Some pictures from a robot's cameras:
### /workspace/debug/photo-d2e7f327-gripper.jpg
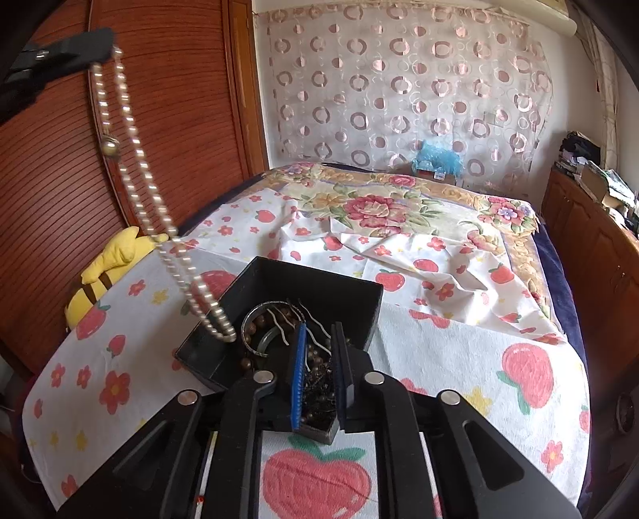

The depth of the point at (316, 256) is 73.6 centimeters.
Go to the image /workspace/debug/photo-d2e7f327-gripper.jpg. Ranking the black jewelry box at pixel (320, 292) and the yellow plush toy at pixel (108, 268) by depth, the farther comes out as the yellow plush toy.
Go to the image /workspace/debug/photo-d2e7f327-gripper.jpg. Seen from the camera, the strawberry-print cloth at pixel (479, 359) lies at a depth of 18.8 centimeters.
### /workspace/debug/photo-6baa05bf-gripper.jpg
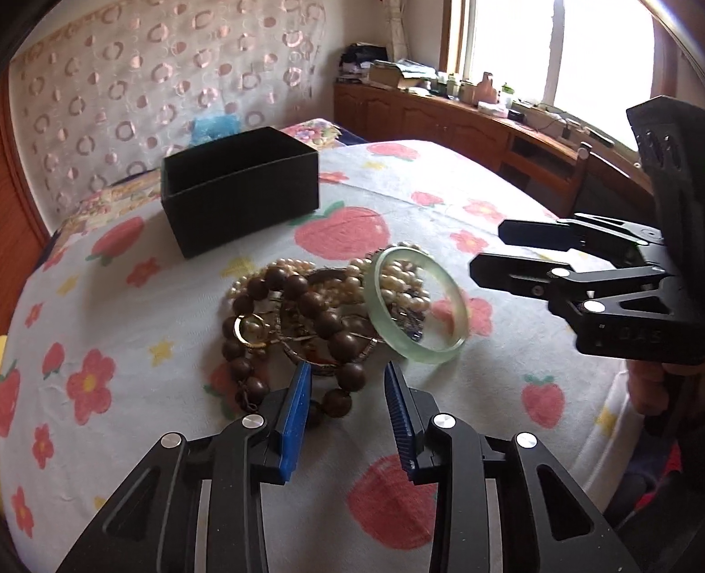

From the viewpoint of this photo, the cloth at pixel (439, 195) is 28.0 centimeters away.
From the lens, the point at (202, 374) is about 13.2 centimeters away.
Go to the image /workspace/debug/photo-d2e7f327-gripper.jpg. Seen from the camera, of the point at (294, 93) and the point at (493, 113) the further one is the point at (294, 93).
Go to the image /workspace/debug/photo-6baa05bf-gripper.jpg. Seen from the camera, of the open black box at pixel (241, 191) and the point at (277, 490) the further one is the open black box at pixel (241, 191).
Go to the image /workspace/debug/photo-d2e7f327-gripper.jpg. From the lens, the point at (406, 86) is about 133.3 centimeters away.
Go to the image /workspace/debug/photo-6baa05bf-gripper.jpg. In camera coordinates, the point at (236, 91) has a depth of 149.3 centimeters.
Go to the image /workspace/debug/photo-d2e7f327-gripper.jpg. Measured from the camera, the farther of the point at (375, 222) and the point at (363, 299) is the point at (375, 222).
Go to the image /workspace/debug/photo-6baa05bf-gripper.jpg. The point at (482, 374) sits 14.0 centimeters from the camera.
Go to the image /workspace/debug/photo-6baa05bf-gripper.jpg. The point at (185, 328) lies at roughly 15.2 centimeters from the camera.
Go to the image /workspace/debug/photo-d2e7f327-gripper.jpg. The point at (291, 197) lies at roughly 106.1 centimeters from the camera.
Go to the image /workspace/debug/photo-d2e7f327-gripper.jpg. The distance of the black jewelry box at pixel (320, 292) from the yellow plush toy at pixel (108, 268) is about 59.5 centimeters.
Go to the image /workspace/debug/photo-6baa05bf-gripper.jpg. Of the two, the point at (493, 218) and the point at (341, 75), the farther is the point at (341, 75).
